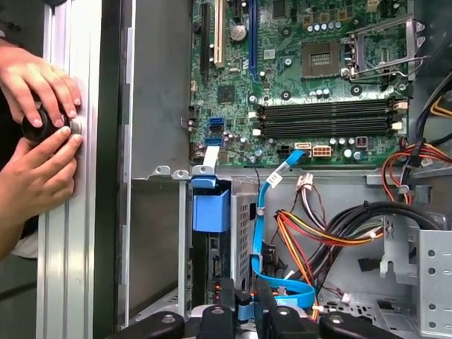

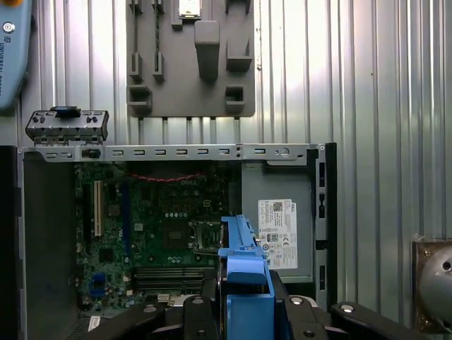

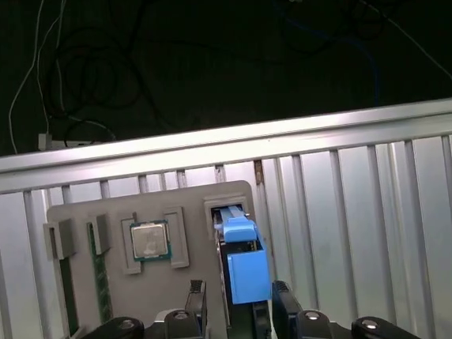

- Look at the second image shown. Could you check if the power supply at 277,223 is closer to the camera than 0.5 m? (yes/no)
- Yes.
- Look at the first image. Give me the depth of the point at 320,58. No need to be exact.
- The camera is separated from the point at 320,58 by 0.33 m.
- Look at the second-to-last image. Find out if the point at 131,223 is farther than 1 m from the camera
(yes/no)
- No.
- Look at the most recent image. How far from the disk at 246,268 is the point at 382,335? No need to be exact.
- The Euclidean distance from the point at 382,335 to the disk at 246,268 measures 0.07 m.
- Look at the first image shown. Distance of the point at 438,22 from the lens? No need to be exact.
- The range from the camera to the point at 438,22 is 0.25 m.
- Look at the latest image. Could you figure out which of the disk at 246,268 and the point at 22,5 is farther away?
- Given the disk at 246,268 and the point at 22,5, the farther one from the lens is the point at 22,5.
